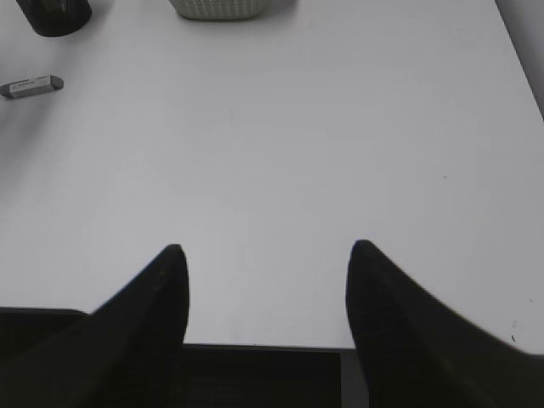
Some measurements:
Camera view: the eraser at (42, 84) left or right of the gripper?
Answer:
left
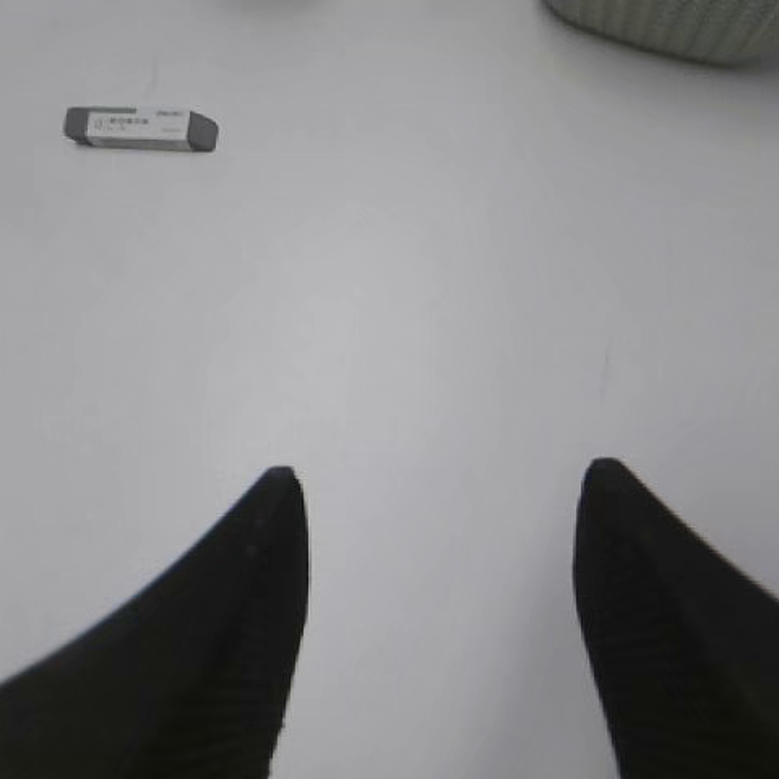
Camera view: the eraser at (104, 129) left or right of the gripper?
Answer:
left
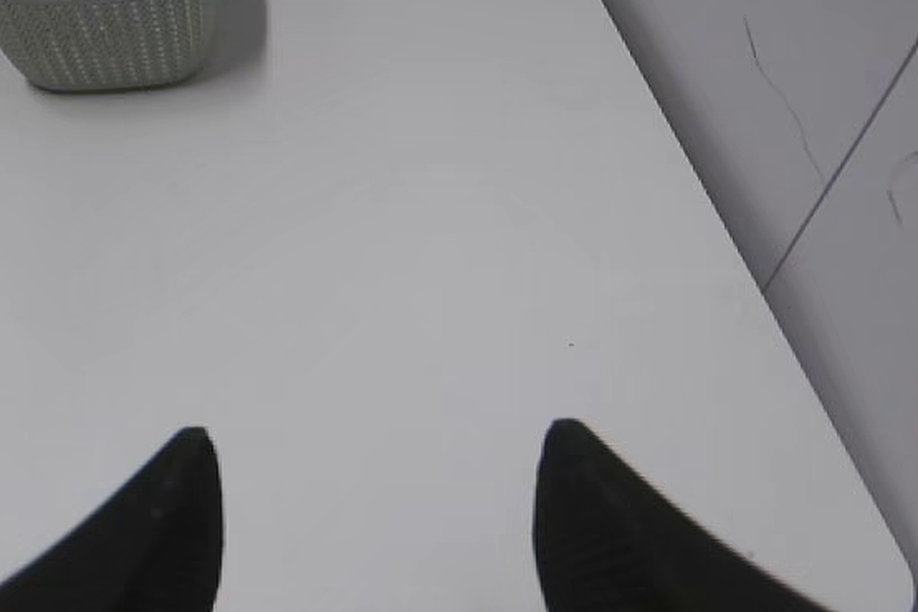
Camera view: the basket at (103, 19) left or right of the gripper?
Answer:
left
